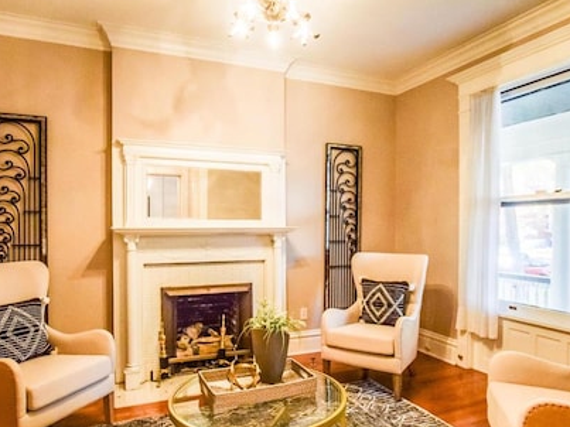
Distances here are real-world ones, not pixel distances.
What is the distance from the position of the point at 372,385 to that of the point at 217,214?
1.96 meters

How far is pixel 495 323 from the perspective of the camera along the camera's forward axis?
11.2 ft

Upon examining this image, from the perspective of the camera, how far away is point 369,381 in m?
3.29

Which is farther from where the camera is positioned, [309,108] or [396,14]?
[309,108]

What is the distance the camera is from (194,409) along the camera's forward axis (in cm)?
203

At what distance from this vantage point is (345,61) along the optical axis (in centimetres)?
413

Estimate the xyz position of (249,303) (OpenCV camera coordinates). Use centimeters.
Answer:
(-33, 84, 381)

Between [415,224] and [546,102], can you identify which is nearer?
[546,102]

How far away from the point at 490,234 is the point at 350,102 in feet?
6.56

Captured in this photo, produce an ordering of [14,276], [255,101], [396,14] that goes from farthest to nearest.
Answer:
[255,101]
[396,14]
[14,276]

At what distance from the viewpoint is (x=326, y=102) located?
173 inches

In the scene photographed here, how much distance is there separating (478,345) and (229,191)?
2.62 metres

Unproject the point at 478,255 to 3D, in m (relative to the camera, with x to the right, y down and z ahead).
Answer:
(1.68, 0.37, 3.53)

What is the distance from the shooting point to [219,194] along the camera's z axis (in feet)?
12.3

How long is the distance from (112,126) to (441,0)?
271 centimetres

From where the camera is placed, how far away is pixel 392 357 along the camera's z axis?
2945mm

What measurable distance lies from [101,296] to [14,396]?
1428 millimetres

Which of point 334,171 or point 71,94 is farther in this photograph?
point 334,171

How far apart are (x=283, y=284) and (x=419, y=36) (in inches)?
98.5

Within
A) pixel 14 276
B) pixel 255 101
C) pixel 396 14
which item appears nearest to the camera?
pixel 14 276

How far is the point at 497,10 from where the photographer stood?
3.16 m

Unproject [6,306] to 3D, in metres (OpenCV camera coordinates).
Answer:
(-1.71, 0.57, 2.53)

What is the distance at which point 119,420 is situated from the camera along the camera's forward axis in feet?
8.75
